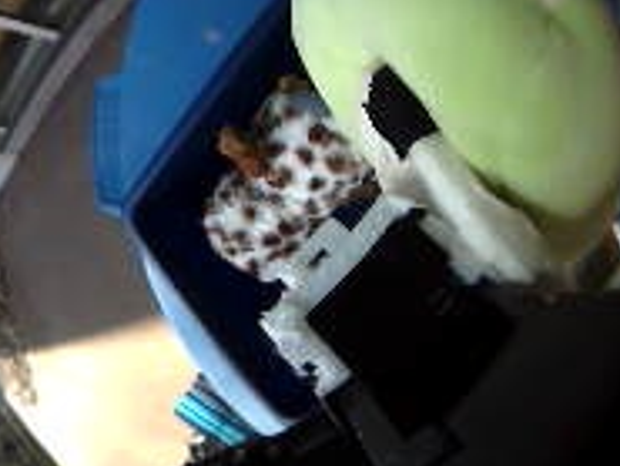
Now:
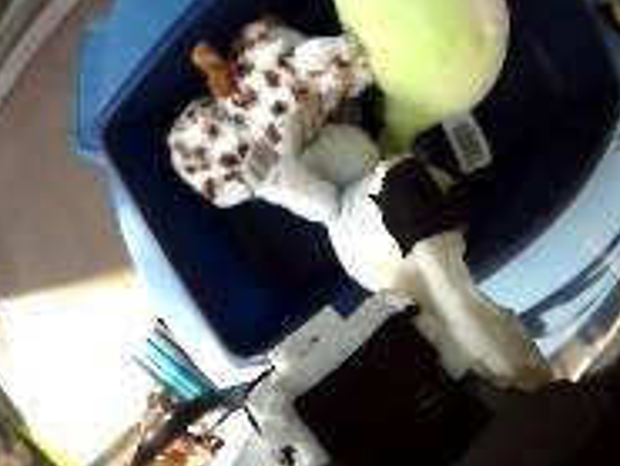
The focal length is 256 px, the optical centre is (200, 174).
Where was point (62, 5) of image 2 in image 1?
[68, 59]
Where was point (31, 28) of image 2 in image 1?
[42, 86]
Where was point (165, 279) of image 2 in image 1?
[203, 341]
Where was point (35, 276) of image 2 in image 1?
[64, 328]
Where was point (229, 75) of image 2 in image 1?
[260, 158]
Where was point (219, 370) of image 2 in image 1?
[261, 419]
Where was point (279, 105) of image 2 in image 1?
[317, 180]
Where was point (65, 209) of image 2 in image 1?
[90, 261]
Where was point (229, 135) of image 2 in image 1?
[268, 216]
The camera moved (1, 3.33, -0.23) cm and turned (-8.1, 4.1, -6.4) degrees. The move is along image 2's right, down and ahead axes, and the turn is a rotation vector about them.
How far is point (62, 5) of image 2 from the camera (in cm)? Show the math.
In image 1: (68, 59)
Lens distortion: too large to triangulate
Estimated depth ≈ 137.5 cm
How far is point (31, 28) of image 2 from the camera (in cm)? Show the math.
In image 1: (42, 86)
Lens distortion: too large to triangulate
Estimated depth ≈ 144.6 cm
